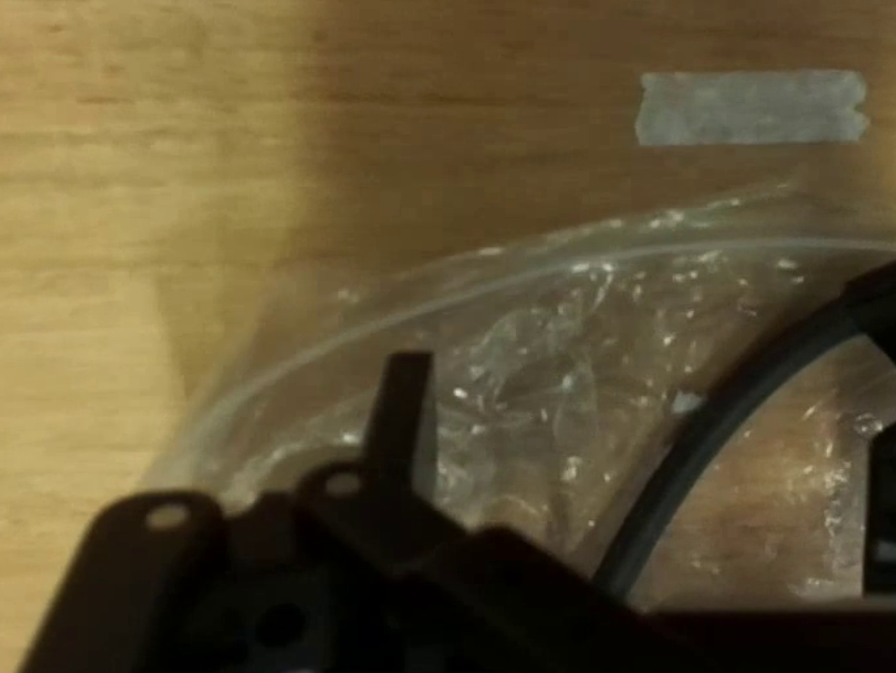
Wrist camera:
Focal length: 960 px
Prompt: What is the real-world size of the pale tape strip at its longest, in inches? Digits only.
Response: 1.6

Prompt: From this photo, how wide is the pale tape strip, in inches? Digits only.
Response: 0.5

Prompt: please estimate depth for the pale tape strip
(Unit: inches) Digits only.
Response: 6.7

